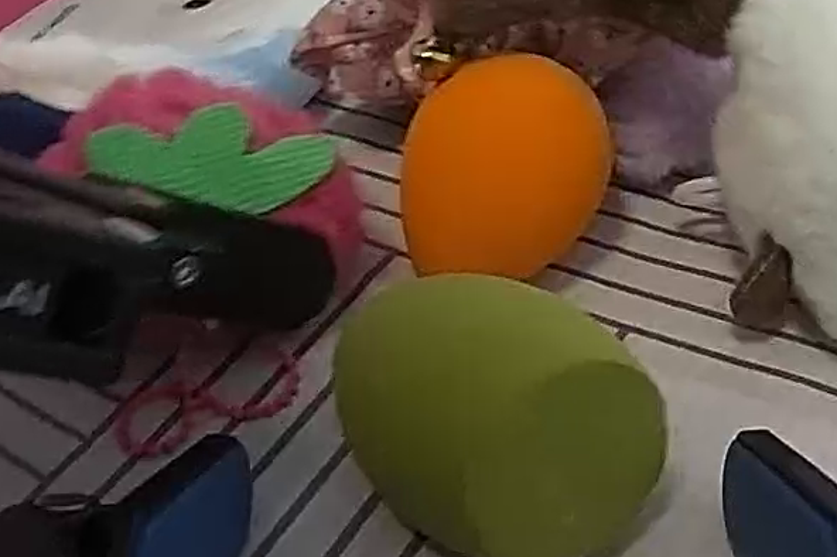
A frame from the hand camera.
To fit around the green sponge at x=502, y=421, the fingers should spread 49 mm.
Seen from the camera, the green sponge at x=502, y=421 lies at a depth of 126 mm.
